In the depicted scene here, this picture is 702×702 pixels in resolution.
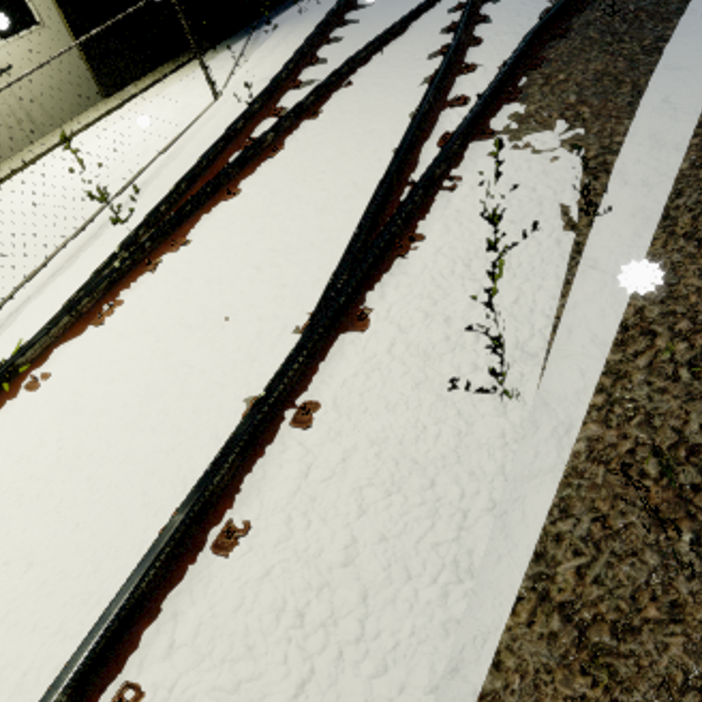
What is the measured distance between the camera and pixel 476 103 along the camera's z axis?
540 cm

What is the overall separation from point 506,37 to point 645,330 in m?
4.71

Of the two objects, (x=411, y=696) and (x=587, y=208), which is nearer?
(x=411, y=696)

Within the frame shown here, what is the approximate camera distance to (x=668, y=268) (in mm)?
3666

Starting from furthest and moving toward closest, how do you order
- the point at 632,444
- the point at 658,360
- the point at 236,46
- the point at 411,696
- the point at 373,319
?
the point at 236,46, the point at 373,319, the point at 658,360, the point at 632,444, the point at 411,696

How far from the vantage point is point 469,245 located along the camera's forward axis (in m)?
4.22

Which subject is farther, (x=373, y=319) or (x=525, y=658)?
(x=373, y=319)

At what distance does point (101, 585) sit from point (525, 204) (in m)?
3.30

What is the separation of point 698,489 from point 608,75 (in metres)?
4.35

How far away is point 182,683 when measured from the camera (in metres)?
2.56

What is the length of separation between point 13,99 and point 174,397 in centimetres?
796

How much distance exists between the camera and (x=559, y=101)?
551 centimetres

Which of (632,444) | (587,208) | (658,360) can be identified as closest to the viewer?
(632,444)

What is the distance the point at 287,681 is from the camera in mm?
2482

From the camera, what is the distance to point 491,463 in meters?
3.01

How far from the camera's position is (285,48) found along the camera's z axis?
922 centimetres

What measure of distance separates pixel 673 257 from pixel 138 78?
10094mm

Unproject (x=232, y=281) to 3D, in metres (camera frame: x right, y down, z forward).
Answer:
(-0.83, -0.50, 4.77)

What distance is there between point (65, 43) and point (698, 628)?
11.2m

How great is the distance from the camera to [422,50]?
7382 millimetres

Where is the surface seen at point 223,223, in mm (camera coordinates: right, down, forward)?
(-1031, -1046, 5529)

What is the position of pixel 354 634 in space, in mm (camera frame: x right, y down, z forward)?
(14, 1025, 2565)

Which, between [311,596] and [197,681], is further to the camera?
[311,596]
